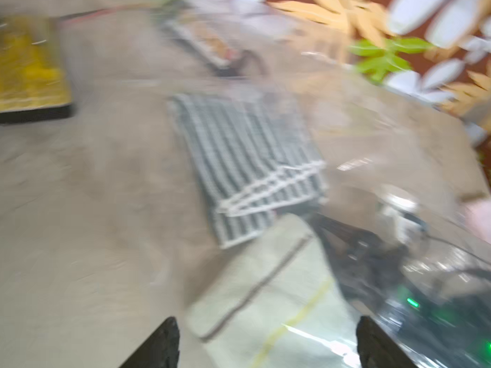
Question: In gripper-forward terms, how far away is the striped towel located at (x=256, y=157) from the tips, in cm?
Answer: 27.5

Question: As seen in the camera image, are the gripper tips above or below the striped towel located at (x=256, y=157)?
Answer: below

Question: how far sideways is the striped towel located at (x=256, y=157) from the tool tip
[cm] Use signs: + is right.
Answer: -2.3

